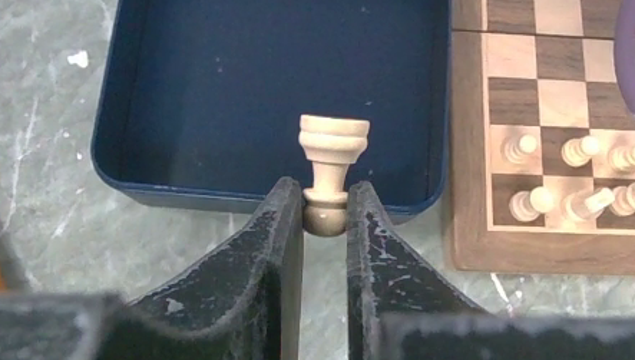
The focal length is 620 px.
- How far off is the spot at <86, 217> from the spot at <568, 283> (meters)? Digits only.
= 0.288
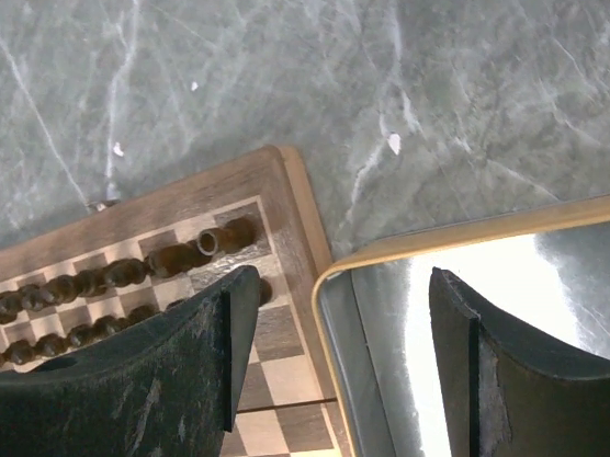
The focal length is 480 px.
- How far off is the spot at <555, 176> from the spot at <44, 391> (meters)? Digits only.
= 0.228
